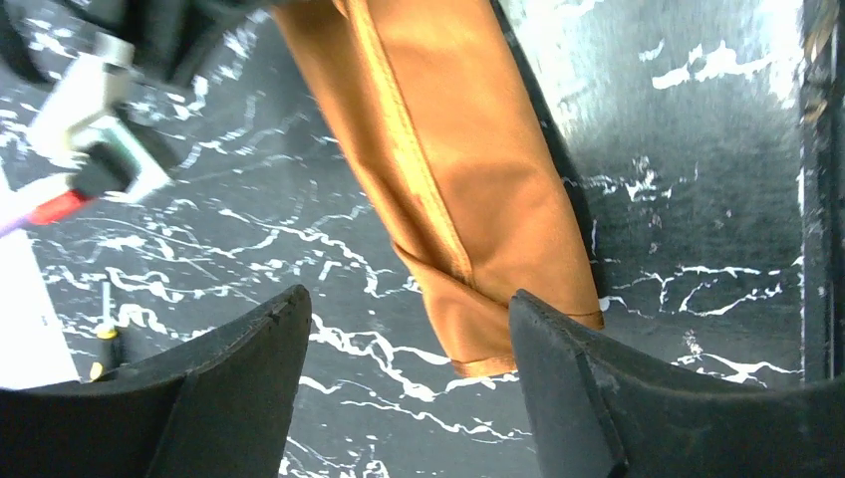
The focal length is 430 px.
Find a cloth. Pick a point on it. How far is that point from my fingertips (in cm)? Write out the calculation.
Where the fingertips would meet: at (407, 294), depth: about 14.9 cm
Cloth: at (406, 62), depth: about 19.5 cm
Ahead = object depth - fingertip depth = 19.5 - 14.9 = 4.6 cm
Right of the fingertips: about -0.2 cm
Down from the fingertips: about -10.0 cm
Total distance = sqrt(ahead^2 + right^2 + down^2) = sqrt(4.6^2 + (-0.2)^2 + (-10.0)^2) = 11.0 cm
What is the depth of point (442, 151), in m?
0.199
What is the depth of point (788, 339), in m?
0.169
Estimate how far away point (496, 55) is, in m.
0.181
